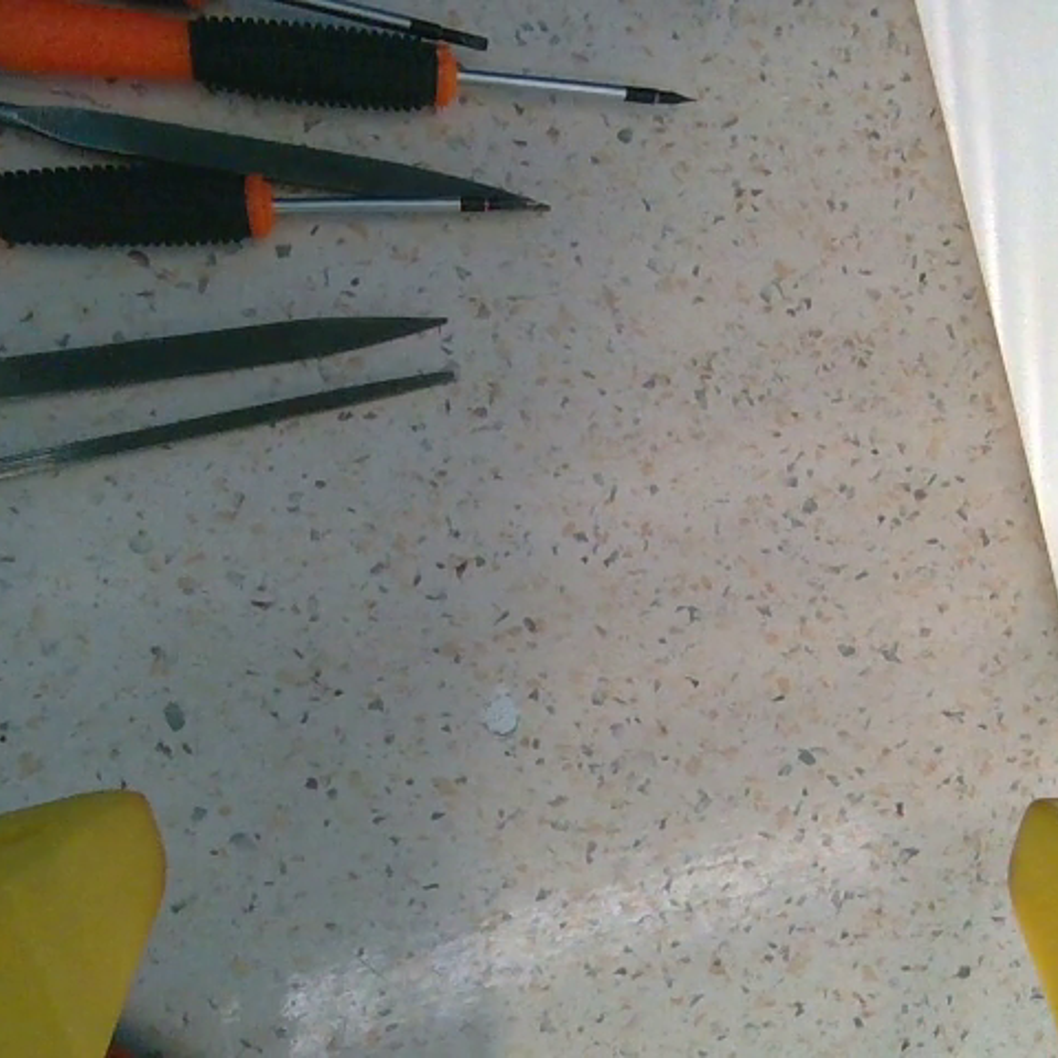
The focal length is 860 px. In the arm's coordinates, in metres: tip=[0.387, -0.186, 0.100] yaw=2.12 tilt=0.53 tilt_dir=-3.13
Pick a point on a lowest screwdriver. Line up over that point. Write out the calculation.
Lowest screwdriver: at (98, 203)
Where the gripper would land: (464, 683)
Offset right in the image ≈ -0.065 m
Offset up in the image ≈ 0.090 m
Image right, in the arm's axes = (cos(yaw), sin(yaw)) = (cos(2.12), sin(2.12)) = (-0.522, 0.853)
Image up, in the arm's axes = (-sin(yaw), cos(yaw)) = (-0.853, -0.522)
Move = offset right × image right + offset up × image up = -0.065 × (-0.522, 0.853) + 0.090 × (-0.853, -0.522) = (-0.043, -0.102) m
Target = tip + move = (0.387, -0.186) + (-0.043, -0.102) = (0.344, -0.288) m
Length of the move = √((-0.043)² + (-0.102)²) = 0.111 m
Lined up already (within 0.02 m)? 0.111 ≥ 0.02, so no
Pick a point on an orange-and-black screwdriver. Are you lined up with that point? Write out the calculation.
Orange-and-black screwdriver: at (254, 56)
Where the gripper would land: (464, 683)
Offset right in the image ≈ -0.038 m
Offset up in the image ≈ 0.117 m
Image right, in the arm's axes = (cos(yaw), sin(yaw)) = (cos(2.12), sin(2.12)) = (-0.522, 0.853)
Image up, in the arm's axes = (-sin(yaw), cos(yaw)) = (-0.853, -0.522)
Move = offset right × image right + offset up × image up = -0.038 × (-0.522, 0.853) + 0.117 × (-0.853, -0.522) = (-0.080, -0.093) m
Target = tip + move = (0.387, -0.186) + (-0.080, -0.093) = (0.307, -0.279) m
Length of the move = √((-0.080)² + (-0.093)²) = 0.123 m
Lined up (within 0.02 m)? 0.123 ≥ 0.02, so no
